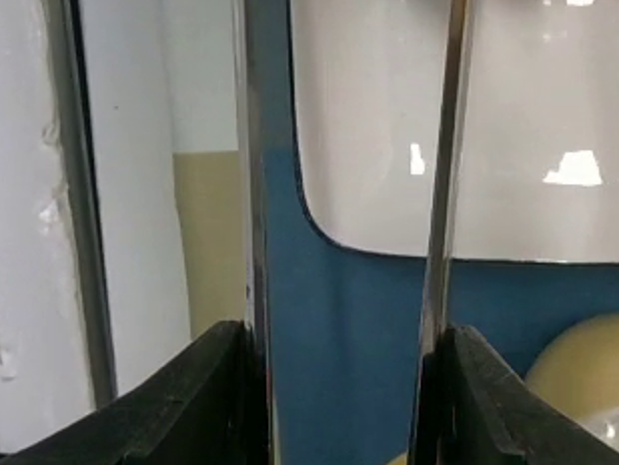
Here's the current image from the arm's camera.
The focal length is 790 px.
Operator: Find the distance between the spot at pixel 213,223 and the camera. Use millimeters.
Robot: Approximately 287mm.
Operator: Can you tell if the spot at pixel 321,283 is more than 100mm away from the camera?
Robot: Yep.
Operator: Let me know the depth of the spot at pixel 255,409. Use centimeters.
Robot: Approximately 13.1cm.
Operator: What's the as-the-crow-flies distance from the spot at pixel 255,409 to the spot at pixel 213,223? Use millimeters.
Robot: Approximately 161mm.
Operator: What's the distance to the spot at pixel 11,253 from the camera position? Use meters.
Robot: Approximately 0.311m.
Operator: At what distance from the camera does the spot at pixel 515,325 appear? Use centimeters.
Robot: Approximately 26.7cm.
